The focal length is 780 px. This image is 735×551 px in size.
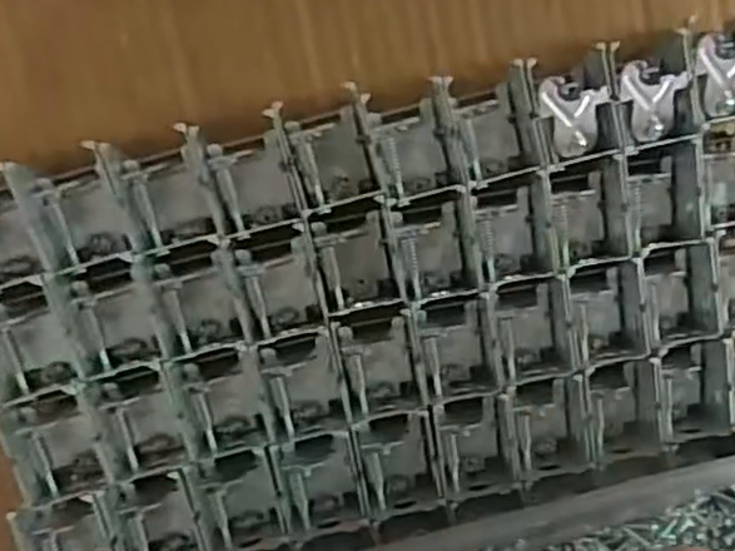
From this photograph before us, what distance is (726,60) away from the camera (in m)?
0.220

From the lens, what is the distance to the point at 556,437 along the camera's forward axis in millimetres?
240

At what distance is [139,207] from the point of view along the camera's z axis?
223 mm

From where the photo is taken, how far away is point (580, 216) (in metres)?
0.237

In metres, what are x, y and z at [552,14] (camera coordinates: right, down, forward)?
(0.060, -0.080, 0.249)

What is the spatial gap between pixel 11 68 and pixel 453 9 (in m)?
0.130

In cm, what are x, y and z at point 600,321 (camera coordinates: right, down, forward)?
(7.5, 1.5, 23.9)

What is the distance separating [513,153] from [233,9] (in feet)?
0.306

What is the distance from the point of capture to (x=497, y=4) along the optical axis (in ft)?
0.813

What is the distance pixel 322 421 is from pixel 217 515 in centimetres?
4.1

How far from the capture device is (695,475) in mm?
205

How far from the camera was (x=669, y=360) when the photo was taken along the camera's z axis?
24.0cm

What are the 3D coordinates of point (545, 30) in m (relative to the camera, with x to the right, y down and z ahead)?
(0.058, -0.076, 0.250)

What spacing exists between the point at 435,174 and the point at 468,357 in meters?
0.057

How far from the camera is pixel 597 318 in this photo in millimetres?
238

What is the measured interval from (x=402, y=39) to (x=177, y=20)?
2.60 inches

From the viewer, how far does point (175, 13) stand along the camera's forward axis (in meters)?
0.245
